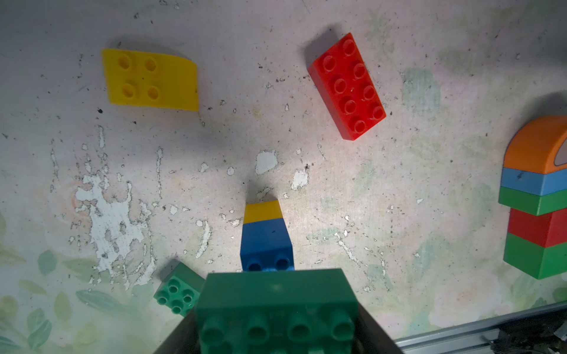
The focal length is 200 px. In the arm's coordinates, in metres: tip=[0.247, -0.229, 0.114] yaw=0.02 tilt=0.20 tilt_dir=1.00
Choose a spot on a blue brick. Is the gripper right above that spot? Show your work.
Blue brick: pixel (265, 242)
Where the gripper would land: (271, 257)
Error right in the picture ≈ -0.004 m
Error up in the picture ≈ 0.005 m
Picture right, in the arm's axes = (cos(yaw), sin(yaw)) = (cos(0.02), sin(0.02)) = (1.000, 0.020)
Picture up, in the arm's axes = (-sin(yaw), cos(yaw)) = (-0.020, 1.000)
Move = error right · picture right + error up · picture up = -0.004 · (1.000, 0.020) + 0.005 · (-0.020, 1.000) = (-0.004, 0.005) m
Goal = tip + move = (0.247, -0.229) + (-0.004, 0.005) = (0.243, -0.224) m
Length of the move = √((-0.004)² + 0.005²) = 0.006 m
Lined up (within 0.02 m)? 0.006 < 0.02, so yes
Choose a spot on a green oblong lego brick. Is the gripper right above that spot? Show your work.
Green oblong lego brick: pixel (276, 306)
Where the gripper would land: (271, 257)
Error right in the picture ≈ -0.003 m
Error up in the picture ≈ 0.022 m (measured in the arm's xy plane; from this camera angle, the point appears below the landing spot)
Picture right, in the arm's axes = (cos(yaw), sin(yaw)) = (cos(0.02), sin(0.02)) = (1.000, 0.020)
Picture up, in the arm's axes = (-sin(yaw), cos(yaw)) = (-0.020, 1.000)
Move = error right · picture right + error up · picture up = -0.003 · (1.000, 0.020) + 0.022 · (-0.020, 1.000) = (-0.003, 0.022) m
Goal = tip + move = (0.247, -0.229) + (-0.003, 0.022) = (0.244, -0.207) m
Length of the move = √((-0.003)² + 0.022²) = 0.022 m
Lined up (within 0.02 m)? 0.022 ≥ 0.02, so no
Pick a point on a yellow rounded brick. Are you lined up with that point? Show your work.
Yellow rounded brick: pixel (150, 80)
Where the gripper would land: (271, 257)
Error right in the picture ≈ -0.079 m
Error up in the picture ≈ 0.104 m
Picture right, in the arm's axes = (cos(yaw), sin(yaw)) = (cos(0.02), sin(0.02)) = (1.000, 0.020)
Picture up, in the arm's axes = (-sin(yaw), cos(yaw)) = (-0.020, 1.000)
Move = error right · picture right + error up · picture up = -0.079 · (1.000, 0.020) + 0.104 · (-0.020, 1.000) = (-0.081, 0.102) m
Goal = tip + move = (0.247, -0.229) + (-0.081, 0.102) = (0.166, -0.127) m
Length of the move = √((-0.081)² + 0.102²) = 0.130 m
Lined up (within 0.02 m)? 0.130 ≥ 0.02, so no
